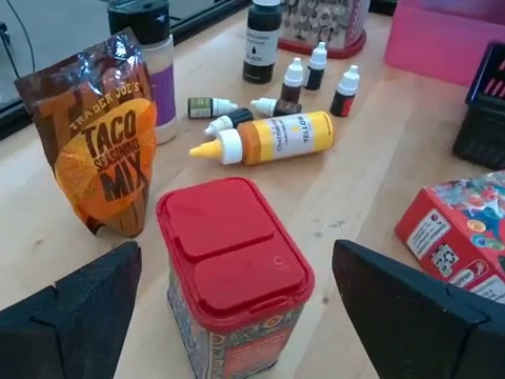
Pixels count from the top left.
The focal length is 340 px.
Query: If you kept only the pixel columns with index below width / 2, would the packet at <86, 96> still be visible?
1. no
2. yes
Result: 2
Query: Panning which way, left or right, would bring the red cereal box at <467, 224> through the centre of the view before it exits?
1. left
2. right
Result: 2
